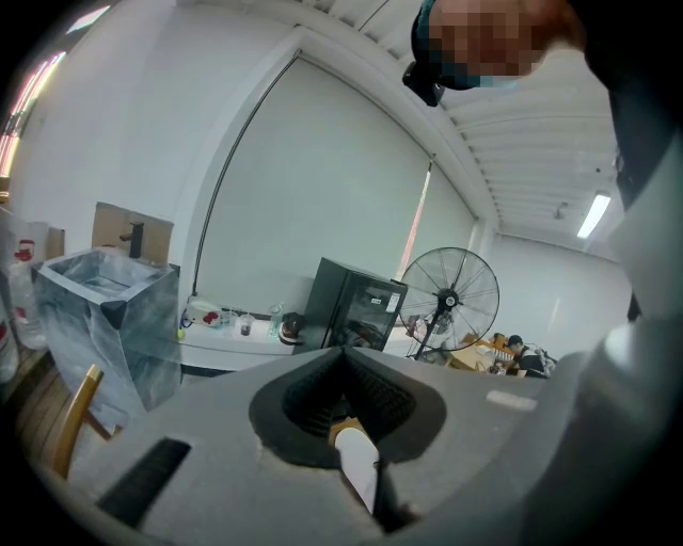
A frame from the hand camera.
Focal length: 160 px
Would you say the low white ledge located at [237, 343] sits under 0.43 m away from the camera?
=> No
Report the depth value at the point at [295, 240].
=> 1.133 m
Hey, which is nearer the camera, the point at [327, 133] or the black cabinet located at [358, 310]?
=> The black cabinet located at [358, 310]
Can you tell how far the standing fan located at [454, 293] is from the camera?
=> 1.089 m
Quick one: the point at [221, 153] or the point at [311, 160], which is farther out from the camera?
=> The point at [311, 160]
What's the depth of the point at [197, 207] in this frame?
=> 0.666 m
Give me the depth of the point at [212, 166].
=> 0.650 m
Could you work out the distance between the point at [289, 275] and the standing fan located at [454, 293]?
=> 1.268 m
